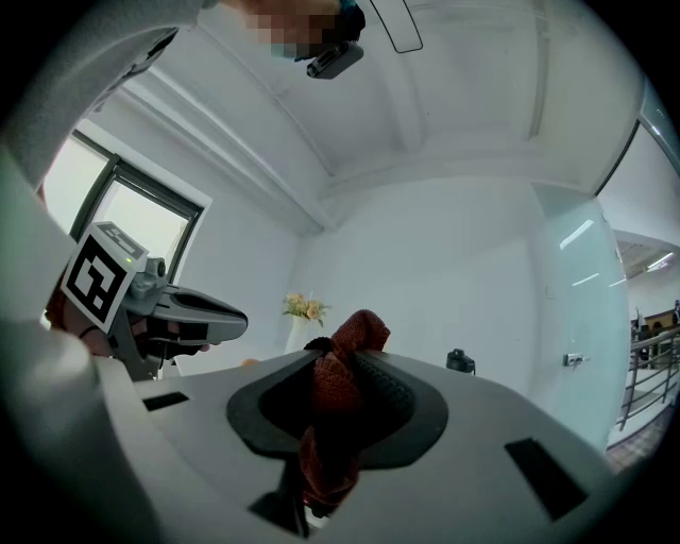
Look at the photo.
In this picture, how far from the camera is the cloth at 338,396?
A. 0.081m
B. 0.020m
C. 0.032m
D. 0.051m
A.
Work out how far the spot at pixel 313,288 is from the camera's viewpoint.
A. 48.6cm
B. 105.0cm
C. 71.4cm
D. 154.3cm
D.
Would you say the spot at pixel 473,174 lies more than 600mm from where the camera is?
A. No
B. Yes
B.
